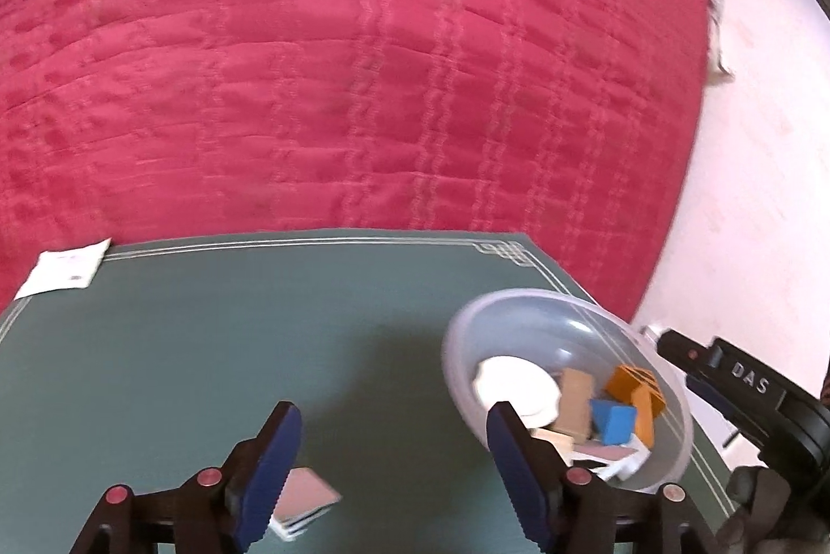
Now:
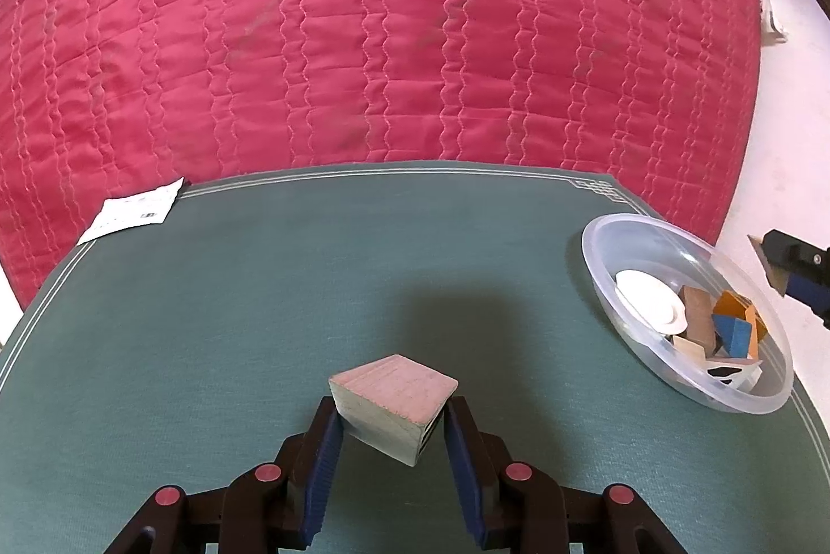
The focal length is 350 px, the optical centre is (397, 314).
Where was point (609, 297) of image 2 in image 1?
[459, 394]
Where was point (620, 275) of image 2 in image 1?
[486, 363]
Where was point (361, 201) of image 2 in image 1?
[256, 278]
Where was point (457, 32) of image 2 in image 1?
[365, 96]
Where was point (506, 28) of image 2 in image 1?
[415, 89]
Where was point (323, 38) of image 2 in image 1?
[236, 105]
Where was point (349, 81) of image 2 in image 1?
[258, 149]
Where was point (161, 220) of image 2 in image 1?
[85, 284]
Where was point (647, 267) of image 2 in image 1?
[535, 342]
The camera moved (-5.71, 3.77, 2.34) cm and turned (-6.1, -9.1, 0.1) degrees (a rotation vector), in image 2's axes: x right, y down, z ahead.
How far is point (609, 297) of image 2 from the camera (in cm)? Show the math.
In image 1: (459, 394)
Lens distortion: too large to triangulate
Depth ≈ 18.4 cm
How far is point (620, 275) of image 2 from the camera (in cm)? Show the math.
In image 1: (486, 363)
Lens distortion: too large to triangulate
Depth ≈ 21.5 cm
